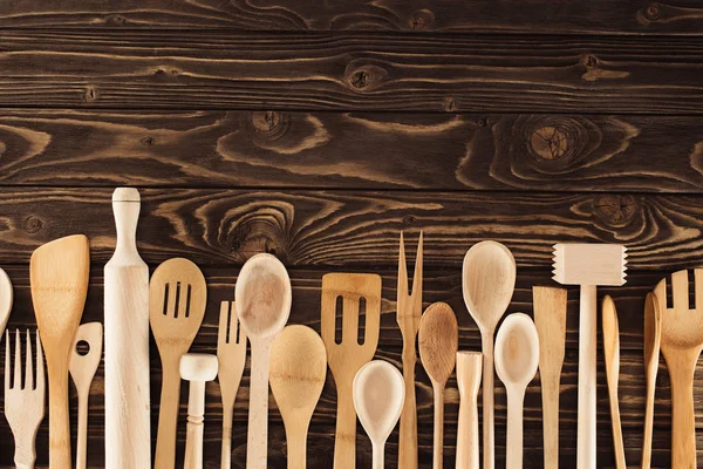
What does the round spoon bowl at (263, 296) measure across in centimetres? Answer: 6.0 cm.
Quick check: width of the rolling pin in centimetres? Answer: 4.5 cm.
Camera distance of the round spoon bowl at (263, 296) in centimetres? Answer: 103.2 cm.
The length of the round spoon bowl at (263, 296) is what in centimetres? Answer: 9.1 cm.
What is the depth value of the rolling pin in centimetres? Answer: 100.1 cm.
